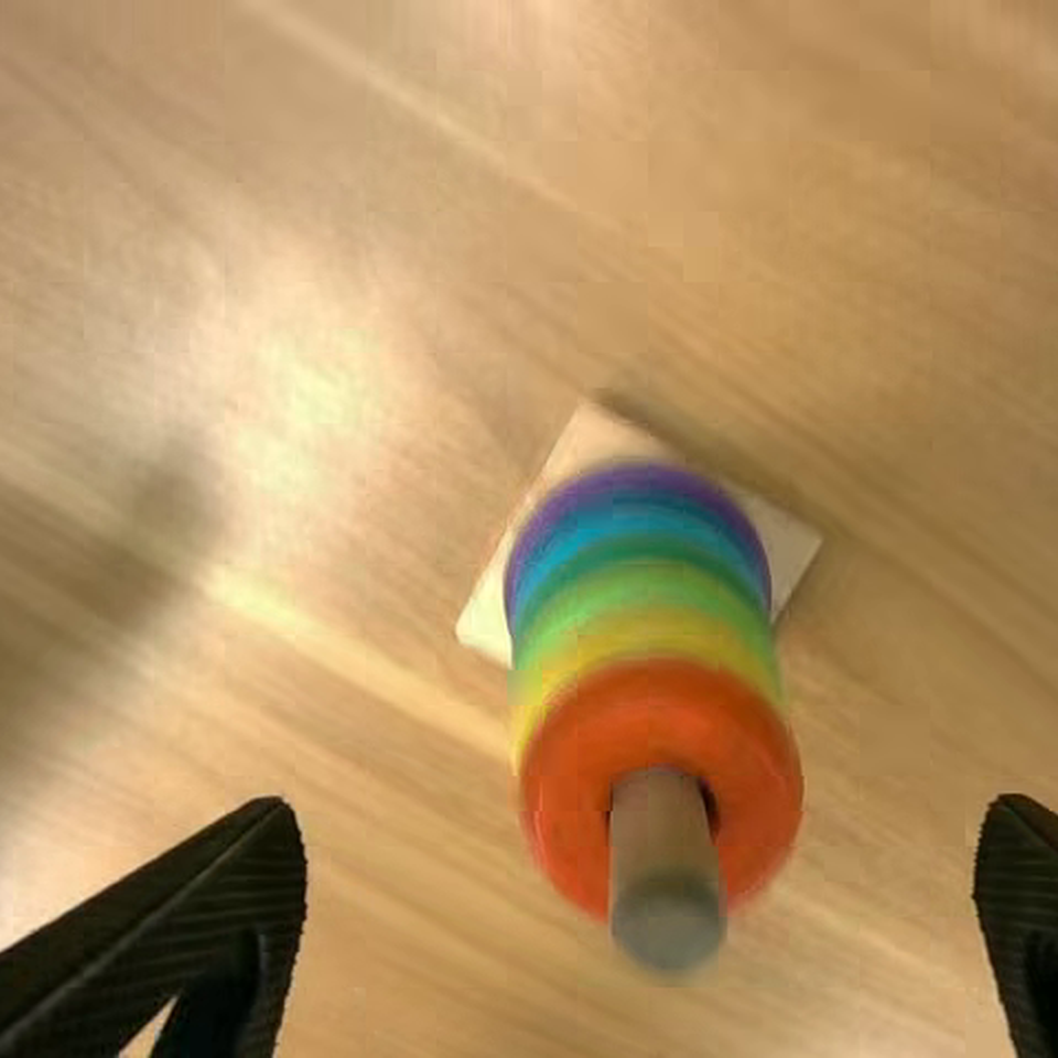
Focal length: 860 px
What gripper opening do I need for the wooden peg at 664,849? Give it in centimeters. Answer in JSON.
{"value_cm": 1.3}
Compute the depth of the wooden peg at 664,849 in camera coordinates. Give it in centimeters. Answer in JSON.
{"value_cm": 11.0}
